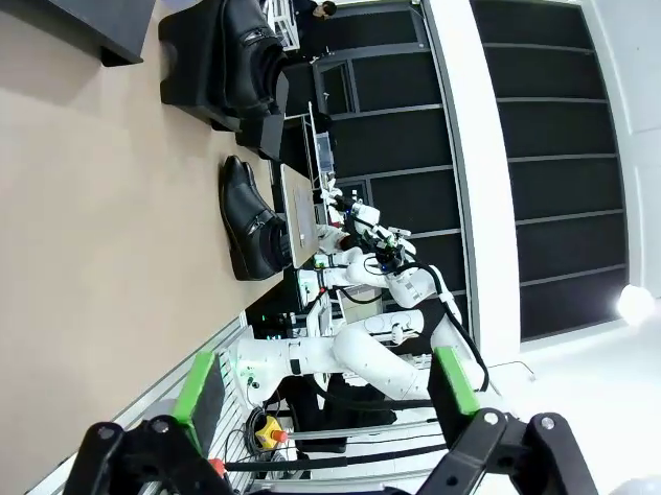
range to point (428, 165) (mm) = 4771
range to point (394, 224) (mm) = 4955
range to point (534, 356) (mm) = 4249
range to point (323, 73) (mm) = 5010
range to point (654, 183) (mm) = 3300
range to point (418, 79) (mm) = 4656
